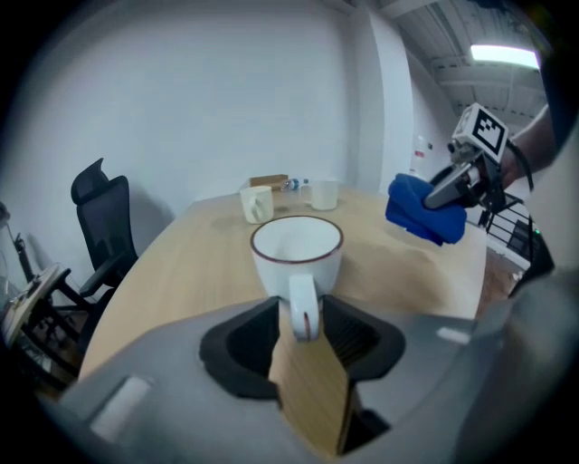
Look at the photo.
Prompt: Is the spot at pixel x=257, y=286 nearer to the camera than the spot at pixel x=256, y=165, or the other way round?
Response: spot at pixel x=257, y=286

Prompt: Is the spot at pixel x=296, y=231 nearer to the camera than the spot at pixel x=243, y=179, or the other way round?
Response: spot at pixel x=296, y=231

Prompt: Is the spot at pixel x=283, y=149 nearer to the camera than the spot at pixel x=380, y=208, or the other way round?
Response: spot at pixel x=380, y=208

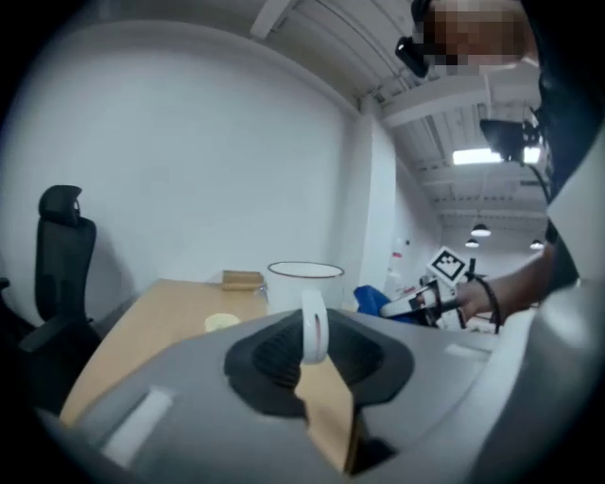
Prompt: Is the spot at pixel x=429, y=190 nearer to the camera than the spot at pixel x=314, y=170, or the other way round?
Response: spot at pixel x=314, y=170

Prompt: Is the spot at pixel x=416, y=206 nearer to the camera than the spot at pixel x=367, y=148, or the other way round?
Response: spot at pixel x=367, y=148

Prompt: Is the spot at pixel x=369, y=250 nearer to the camera than the spot at pixel x=264, y=212, or the other way round?
Response: spot at pixel x=264, y=212

